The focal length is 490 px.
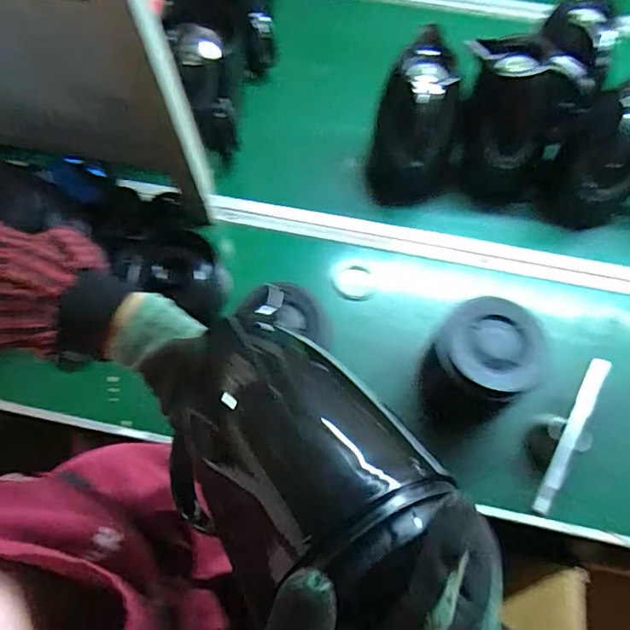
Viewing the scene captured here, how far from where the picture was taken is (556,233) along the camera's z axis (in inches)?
27.95

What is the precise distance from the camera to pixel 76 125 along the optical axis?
0.64m

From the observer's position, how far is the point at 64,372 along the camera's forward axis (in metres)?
0.65

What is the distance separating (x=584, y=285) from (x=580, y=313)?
0.04m

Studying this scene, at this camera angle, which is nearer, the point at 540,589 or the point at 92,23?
the point at 92,23

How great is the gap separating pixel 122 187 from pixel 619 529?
79.1 cm

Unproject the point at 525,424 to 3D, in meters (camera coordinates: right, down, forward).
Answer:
(0.260, 0.136, 0.609)

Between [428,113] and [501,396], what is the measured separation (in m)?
0.39

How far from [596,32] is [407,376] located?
1.581 feet

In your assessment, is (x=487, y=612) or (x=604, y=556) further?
(x=604, y=556)

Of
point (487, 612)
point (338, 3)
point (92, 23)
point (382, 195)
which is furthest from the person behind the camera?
point (338, 3)

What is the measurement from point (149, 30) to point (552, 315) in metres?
0.58

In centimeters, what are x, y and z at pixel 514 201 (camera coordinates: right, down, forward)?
(29.9, -17.0, 74.0)

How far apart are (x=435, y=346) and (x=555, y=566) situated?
12.58 inches

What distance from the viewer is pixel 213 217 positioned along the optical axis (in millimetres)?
729

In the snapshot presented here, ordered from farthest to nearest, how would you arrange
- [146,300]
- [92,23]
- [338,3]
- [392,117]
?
[338,3] > [392,117] > [92,23] > [146,300]

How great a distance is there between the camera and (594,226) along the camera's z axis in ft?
2.35

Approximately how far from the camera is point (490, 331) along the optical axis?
0.55 meters

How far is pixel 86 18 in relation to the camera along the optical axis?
18.75 inches

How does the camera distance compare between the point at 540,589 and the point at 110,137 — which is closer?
the point at 540,589

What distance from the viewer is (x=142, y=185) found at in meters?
0.75

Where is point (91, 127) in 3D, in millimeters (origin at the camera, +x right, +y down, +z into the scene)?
(-290, -244, 640)

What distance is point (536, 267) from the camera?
2.249 ft
